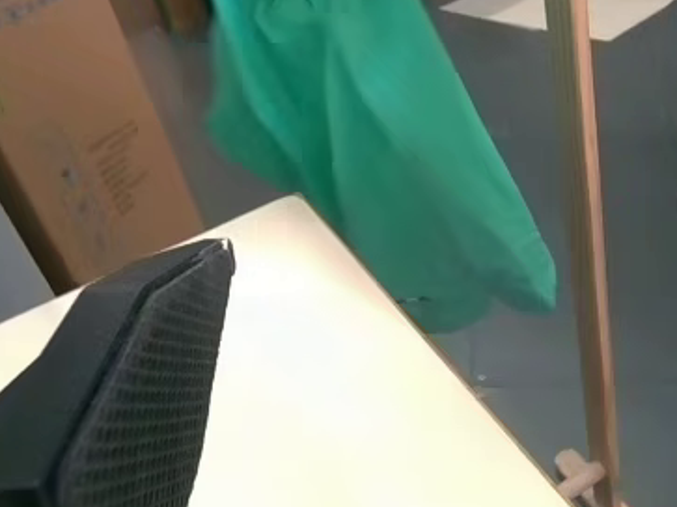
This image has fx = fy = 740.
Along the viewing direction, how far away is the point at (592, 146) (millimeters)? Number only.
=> 744
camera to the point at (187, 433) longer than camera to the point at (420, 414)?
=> Nope.
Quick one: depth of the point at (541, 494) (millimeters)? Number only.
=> 309
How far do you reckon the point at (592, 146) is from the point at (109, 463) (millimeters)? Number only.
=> 746
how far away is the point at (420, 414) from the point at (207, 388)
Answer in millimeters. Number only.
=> 275
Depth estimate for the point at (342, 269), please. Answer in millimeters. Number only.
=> 470
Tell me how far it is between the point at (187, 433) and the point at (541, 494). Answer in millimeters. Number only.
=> 257
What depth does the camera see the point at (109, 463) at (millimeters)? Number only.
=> 69
